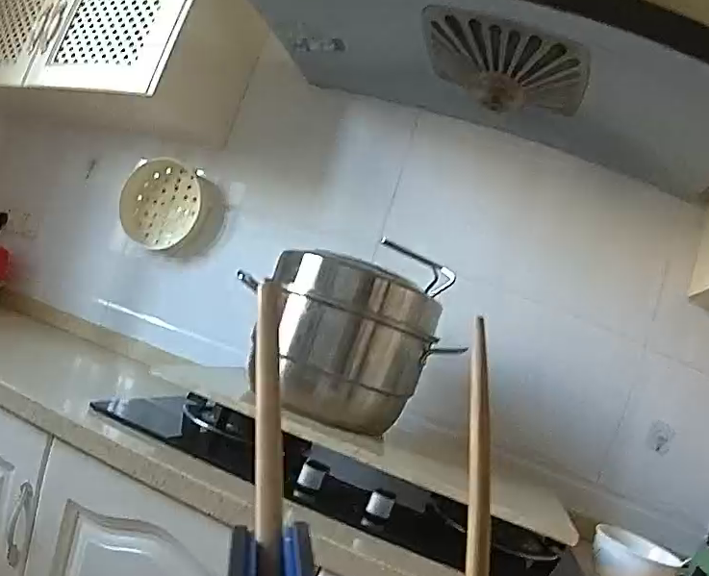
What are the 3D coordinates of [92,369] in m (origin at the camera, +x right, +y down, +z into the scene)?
(-0.487, 0.144, 1.024)

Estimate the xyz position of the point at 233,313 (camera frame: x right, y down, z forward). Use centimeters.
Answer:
(-26.9, 5.6, 130.2)

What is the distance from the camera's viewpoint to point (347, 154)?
1.295m

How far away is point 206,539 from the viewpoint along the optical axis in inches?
25.39

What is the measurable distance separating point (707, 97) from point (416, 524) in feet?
2.539

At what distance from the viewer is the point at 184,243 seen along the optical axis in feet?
4.300

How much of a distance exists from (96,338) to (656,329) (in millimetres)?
1269

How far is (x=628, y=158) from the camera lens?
1.096m

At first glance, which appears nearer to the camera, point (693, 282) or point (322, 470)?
point (322, 470)

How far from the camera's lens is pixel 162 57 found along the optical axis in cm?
107.0

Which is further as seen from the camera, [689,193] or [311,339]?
[689,193]

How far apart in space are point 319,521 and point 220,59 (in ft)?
3.309

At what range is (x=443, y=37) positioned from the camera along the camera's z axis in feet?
3.189

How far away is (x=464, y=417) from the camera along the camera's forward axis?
1.155 meters

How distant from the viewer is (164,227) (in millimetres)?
1328

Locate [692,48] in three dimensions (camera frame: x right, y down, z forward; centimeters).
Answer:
(47.5, -35.0, 68.1)

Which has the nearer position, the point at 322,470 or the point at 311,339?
the point at 322,470

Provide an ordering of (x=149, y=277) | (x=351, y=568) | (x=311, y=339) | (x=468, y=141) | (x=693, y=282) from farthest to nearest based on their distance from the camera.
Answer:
(x=149, y=277)
(x=468, y=141)
(x=693, y=282)
(x=311, y=339)
(x=351, y=568)

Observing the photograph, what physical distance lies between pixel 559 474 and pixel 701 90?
0.767 metres

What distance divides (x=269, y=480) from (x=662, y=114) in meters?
0.989

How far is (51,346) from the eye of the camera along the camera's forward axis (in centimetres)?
110.1

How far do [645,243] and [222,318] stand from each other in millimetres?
937

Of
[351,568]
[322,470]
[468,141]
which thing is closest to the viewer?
[351,568]
